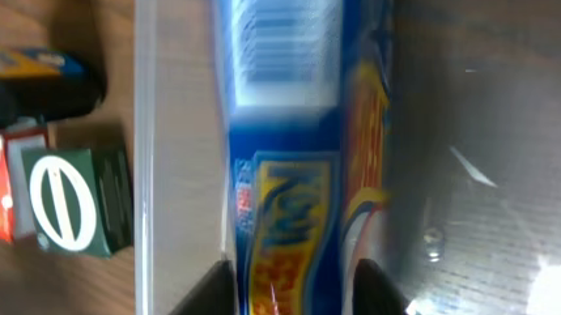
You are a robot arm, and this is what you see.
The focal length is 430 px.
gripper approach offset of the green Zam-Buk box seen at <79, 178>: 12.7 centimetres
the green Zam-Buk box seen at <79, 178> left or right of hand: Left
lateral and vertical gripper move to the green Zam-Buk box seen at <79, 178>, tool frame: Left by 11.8 centimetres, down by 4.4 centimetres
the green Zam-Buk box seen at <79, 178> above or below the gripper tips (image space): Above
